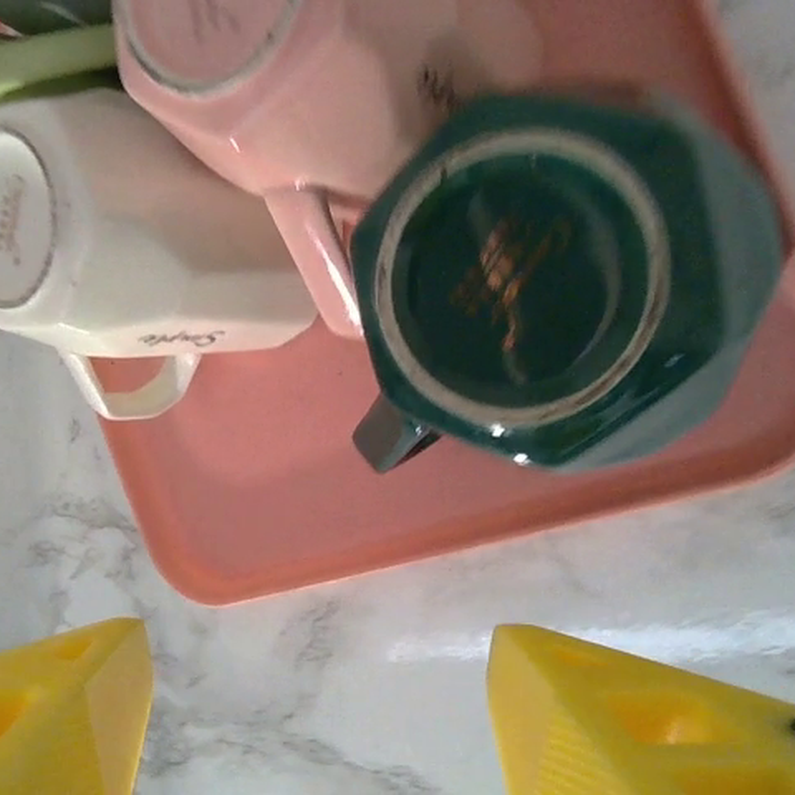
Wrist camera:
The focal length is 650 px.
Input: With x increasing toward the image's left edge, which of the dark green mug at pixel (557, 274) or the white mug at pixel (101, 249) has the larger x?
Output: The white mug.
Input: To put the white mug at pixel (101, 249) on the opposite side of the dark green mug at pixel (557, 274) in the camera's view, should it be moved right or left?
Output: Right.
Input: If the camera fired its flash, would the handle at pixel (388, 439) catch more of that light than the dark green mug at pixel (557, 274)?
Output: No.
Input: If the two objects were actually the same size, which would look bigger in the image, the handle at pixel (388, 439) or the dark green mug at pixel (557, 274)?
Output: The dark green mug.
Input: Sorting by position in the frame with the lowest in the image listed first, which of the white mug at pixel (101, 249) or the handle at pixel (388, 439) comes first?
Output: The handle.
